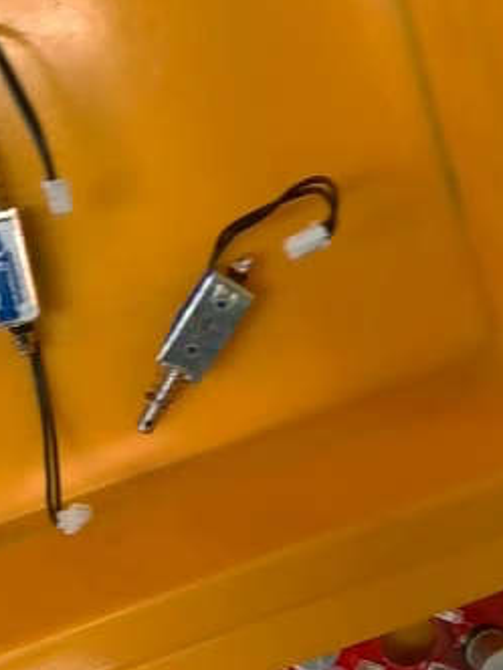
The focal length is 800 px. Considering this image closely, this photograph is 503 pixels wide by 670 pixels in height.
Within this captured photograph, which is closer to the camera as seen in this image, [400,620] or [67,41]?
[400,620]

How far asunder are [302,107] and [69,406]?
0.108 m

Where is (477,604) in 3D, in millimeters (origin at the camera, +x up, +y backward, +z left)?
(-89, -251, -74)

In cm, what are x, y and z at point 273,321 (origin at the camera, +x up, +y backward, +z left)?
(0.4, -23.3, -0.7)

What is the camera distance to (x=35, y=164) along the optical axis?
22.1 cm

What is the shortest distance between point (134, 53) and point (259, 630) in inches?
5.92

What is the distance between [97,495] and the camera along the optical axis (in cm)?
24.2

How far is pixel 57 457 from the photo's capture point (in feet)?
0.789

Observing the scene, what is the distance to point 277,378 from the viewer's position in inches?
9.34

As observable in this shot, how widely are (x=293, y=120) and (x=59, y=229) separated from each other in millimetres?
71

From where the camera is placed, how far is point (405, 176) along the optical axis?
0.224m

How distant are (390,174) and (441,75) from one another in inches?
1.15

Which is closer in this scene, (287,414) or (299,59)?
(299,59)

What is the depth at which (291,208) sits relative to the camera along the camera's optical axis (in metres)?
0.226

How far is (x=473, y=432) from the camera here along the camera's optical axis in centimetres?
19.8

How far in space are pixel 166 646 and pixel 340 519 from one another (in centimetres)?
5.0

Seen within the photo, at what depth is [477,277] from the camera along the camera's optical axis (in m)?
0.231

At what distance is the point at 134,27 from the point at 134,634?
0.153 meters

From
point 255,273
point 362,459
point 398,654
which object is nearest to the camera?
point 362,459

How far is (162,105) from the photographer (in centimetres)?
21.8

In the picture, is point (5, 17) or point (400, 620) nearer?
point (400, 620)

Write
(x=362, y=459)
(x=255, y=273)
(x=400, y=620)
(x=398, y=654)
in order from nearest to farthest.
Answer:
(x=400, y=620)
(x=362, y=459)
(x=255, y=273)
(x=398, y=654)

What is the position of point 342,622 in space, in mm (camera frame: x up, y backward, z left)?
(-68, -183, -22)
